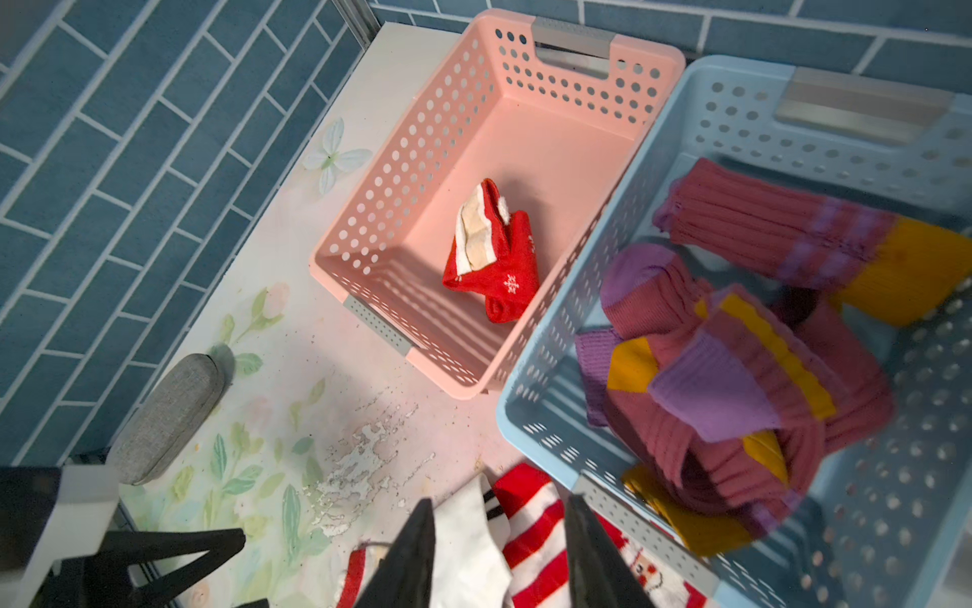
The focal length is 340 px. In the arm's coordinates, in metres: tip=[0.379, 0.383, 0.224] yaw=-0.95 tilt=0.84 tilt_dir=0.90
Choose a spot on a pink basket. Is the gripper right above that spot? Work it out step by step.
Pink basket: pixel (514, 119)
Going straight down, the gripper lands at: (551, 474)
Offset right in the image ≈ -0.034 m
Offset up in the image ≈ 0.346 m
Image right, in the arm's axes = (cos(yaw), sin(yaw)) = (cos(-0.95), sin(-0.95)) = (0.582, -0.813)
Image up, in the arm's axes = (-sin(yaw), cos(yaw)) = (0.813, 0.582)
Move = offset right × image right + offset up × image up = -0.034 × (0.582, -0.813) + 0.346 × (0.813, 0.582) = (0.262, 0.229) m
New position = tip + move = (0.379, 0.383) + (0.262, 0.229) = (0.641, 0.612) m
Distance to move = √(0.262² + 0.229²) = 0.348 m
Lined up (within 0.02 m)? 0.348 ≥ 0.02, so no
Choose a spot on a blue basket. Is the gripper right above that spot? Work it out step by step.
Blue basket: pixel (865, 545)
Going straight down, the gripper lands at: (551, 474)
Offset right in the image ≈ 0.165 m
Offset up in the image ≈ -0.031 m
Image right, in the arm's axes = (cos(yaw), sin(yaw)) = (cos(-0.95), sin(-0.95)) = (0.582, -0.813)
Image up, in the arm's axes = (-sin(yaw), cos(yaw)) = (0.813, 0.582)
Move = offset right × image right + offset up × image up = 0.165 × (0.582, -0.813) + (-0.031) × (0.813, 0.582) = (0.071, -0.152) m
New position = tip + move = (0.379, 0.383) + (0.071, -0.152) = (0.450, 0.231) m
Distance to move = √(0.071² + (-0.152)²) = 0.168 m
Lined up (within 0.02 m)? 0.168 ≥ 0.02, so no
